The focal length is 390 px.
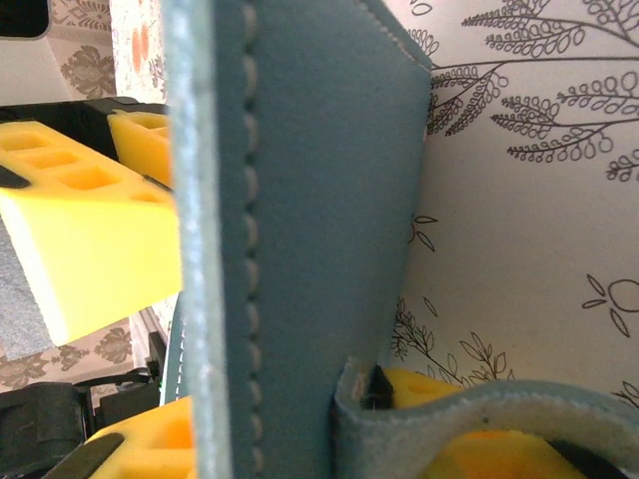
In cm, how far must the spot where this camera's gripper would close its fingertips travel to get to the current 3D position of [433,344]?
3.0

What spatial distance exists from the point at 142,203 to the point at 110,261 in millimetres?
14

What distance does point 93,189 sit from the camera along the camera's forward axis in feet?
0.281

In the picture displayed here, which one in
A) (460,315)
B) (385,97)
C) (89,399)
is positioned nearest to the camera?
(385,97)

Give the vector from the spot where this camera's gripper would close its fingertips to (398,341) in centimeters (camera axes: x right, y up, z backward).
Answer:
(2.1, 0.6, -1.9)

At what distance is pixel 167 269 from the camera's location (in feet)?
0.274

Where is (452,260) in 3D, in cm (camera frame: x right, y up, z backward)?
(3.1, -0.5, -9.3)

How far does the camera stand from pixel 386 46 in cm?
5.8

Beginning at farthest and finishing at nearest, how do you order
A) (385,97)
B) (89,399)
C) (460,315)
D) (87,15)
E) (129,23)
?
1. (87,15)
2. (129,23)
3. (89,399)
4. (460,315)
5. (385,97)

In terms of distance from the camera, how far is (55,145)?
0.091 metres

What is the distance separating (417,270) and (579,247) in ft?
0.132

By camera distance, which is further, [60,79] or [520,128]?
[60,79]

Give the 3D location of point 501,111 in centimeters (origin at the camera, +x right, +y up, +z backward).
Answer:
(3.7, 2.6, -7.9)

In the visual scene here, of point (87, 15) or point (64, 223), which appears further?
point (87, 15)

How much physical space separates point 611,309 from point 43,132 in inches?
5.12

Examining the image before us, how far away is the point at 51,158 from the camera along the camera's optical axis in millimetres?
87

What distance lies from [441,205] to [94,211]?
0.076m

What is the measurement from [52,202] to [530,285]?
9.4 centimetres

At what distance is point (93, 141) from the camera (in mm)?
130

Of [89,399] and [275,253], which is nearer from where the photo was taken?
[275,253]

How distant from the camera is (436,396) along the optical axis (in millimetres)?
74

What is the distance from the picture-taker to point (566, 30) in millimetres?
67

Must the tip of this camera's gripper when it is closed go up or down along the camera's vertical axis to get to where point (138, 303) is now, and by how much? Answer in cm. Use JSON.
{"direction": "up", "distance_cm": 2.2}

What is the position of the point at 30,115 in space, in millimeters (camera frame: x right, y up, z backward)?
(-89, 38, -117)

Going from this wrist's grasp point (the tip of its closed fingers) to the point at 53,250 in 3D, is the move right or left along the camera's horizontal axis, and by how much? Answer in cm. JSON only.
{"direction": "left", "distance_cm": 5.3}

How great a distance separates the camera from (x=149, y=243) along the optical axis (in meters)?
0.080

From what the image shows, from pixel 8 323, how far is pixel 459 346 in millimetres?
103
